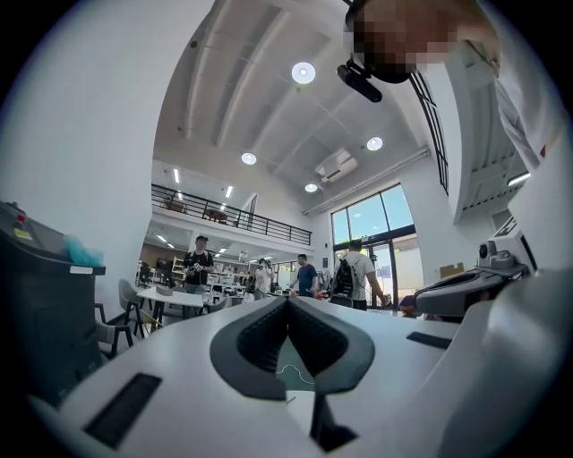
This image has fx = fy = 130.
- Estimate the distance between the camera and the surface at (x=250, y=155). [meters] Number only.
= 4.10
- Can you tell how far the surface at (x=249, y=127) is from the camera? [meters] Number only.
= 4.18
- What is the direct line distance between the surface at (x=189, y=121) and the surface at (x=249, y=127)? [meters] Number only.
= 2.22
- How far from the surface at (x=260, y=192) is the surface at (x=330, y=182)? [meters] Number only.
= 3.25
- how far is it the surface at (x=250, y=155) to the surface at (x=405, y=212)
[meters] Number only.
= 5.74
- The surface at (x=189, y=121) is how far from the camera? [meters] Number only.
= 3.38
- What distance is the surface at (x=405, y=212) from the camera at? [meters] Number only.
= 3.88
